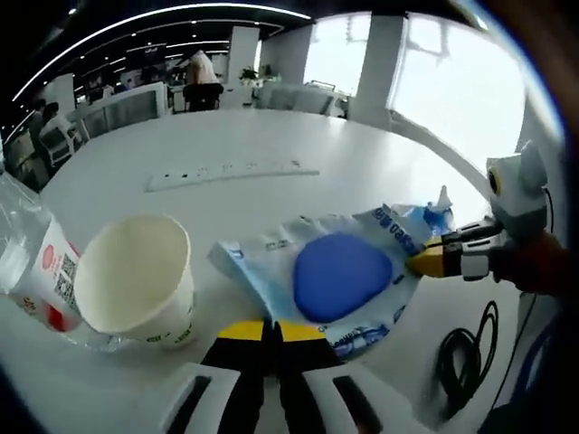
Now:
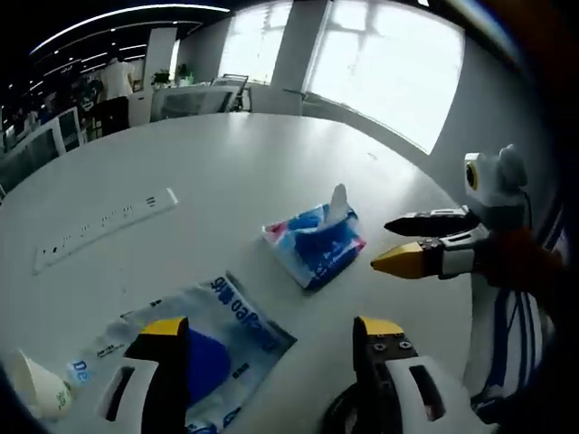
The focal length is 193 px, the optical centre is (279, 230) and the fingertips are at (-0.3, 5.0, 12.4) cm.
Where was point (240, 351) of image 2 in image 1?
[397, 263]
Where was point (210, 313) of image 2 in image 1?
[371, 233]
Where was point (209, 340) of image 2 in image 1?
[374, 251]
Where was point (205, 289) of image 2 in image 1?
[367, 216]
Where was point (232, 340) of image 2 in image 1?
[390, 254]
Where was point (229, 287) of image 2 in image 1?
[387, 216]
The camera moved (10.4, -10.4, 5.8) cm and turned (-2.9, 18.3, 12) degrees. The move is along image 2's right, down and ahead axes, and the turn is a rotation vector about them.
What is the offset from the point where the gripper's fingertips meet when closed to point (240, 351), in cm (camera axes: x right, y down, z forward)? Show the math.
Match in image 1: (397, 263)
Lens distortion: too large to triangulate
Depth by eye ≈ 15.0 cm
Right of the camera ≈ -3.6 cm
Down from the camera ≈ 11.2 cm
From the fingertips = (right, down, depth) - fingertips = (-3.6, 11.2, 15.0) - (-0.3, 5.0, 12.4) = (-3.3, 6.2, 2.6) cm
If I closed now, would that point be between the fingertips? no
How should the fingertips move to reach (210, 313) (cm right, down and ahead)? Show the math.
Match in image 1: (371, 233)
Lens distortion: too large to triangulate
Depth by eye ≈ 16.6 cm
Right of the camera ≈ -6.7 cm
Down from the camera ≈ 8.0 cm
From the fingertips = (right, down, depth) - fingertips = (-6.7, 8.0, 16.6) - (-0.3, 5.0, 12.4) = (-6.4, 3.0, 4.2) cm
If I closed now, would that point be between the fingertips? no
